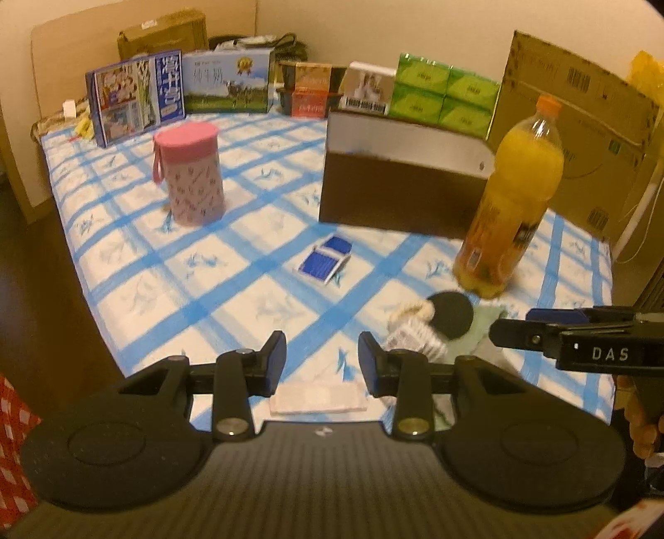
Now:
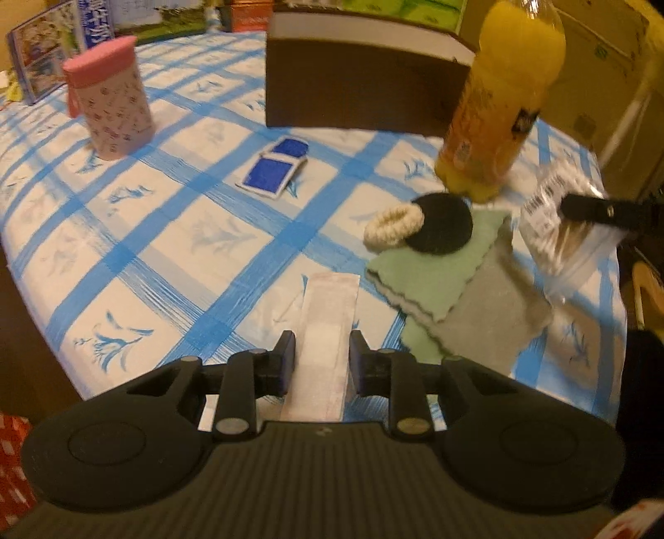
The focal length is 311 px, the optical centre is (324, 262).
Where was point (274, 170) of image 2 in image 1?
[323, 263]
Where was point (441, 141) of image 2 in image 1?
[461, 244]
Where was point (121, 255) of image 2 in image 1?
[196, 310]
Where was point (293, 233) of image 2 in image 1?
[334, 315]
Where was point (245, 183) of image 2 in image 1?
[300, 269]
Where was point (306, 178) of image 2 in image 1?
[348, 271]
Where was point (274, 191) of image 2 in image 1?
[322, 280]
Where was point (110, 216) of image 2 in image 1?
[188, 277]
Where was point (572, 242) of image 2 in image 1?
hidden
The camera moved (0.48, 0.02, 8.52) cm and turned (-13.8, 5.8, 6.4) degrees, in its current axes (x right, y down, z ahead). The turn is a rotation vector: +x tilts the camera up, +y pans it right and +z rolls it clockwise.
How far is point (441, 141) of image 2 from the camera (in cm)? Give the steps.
Same point in image 1: (461, 244)
Lens distortion: too large to triangulate
Estimated depth ≈ 38.6 cm
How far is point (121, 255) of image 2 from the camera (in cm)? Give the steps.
Same point in image 1: (196, 310)
Lens distortion: too large to triangulate
Estimated depth ≈ 22.9 cm
